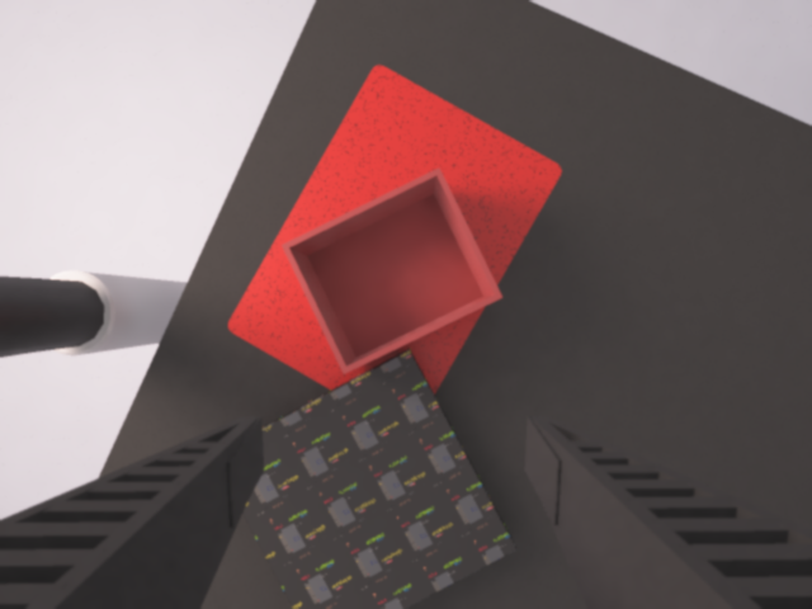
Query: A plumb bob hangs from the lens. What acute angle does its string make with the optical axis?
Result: 1°
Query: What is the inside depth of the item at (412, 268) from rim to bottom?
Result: 7.4 cm
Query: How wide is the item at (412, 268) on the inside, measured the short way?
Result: 12.1 cm
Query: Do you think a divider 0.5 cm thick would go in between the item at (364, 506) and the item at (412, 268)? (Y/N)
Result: Y
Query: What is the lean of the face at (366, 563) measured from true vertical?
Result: 90°
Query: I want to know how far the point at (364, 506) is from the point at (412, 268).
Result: 25.1 cm
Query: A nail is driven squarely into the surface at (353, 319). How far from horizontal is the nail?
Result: 90°
